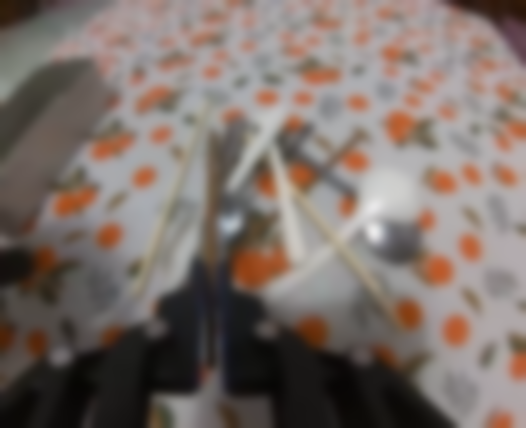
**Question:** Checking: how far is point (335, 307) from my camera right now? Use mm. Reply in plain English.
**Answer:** Somewhere near 175 millimetres.

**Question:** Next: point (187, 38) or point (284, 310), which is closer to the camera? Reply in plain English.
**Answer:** It looks like point (284, 310) is nearer.

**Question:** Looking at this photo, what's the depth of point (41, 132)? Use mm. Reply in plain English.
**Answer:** Depth: 209 millimetres.

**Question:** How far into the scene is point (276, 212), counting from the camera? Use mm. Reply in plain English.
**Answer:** Looks like 208 millimetres.

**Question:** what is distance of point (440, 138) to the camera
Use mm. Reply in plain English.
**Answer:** I'd say 239 millimetres.

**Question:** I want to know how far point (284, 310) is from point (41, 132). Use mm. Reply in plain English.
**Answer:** Just about 246 millimetres.

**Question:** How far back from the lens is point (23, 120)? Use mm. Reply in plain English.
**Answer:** Looks like 279 millimetres.

